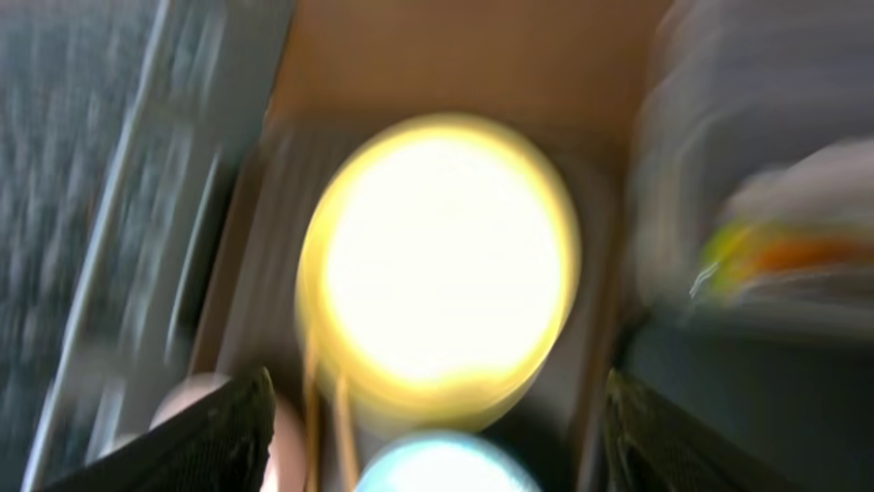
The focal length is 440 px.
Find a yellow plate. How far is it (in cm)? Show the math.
Pixel: (439, 272)
Opposite edges: (369, 422), (503, 127)
Size in pixels = sqrt((503 - 369)**2 + (422 - 127)**2) = 324 px
True size ~ 21.9 cm
Distance = focal length * true size / size in pixels = 440 * 21.9 / 324 = 29.7 cm
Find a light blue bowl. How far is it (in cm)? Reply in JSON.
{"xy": [447, 462], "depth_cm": 23.3}
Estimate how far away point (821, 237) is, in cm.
20.7
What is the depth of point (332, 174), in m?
0.342
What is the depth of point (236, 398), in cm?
8.1
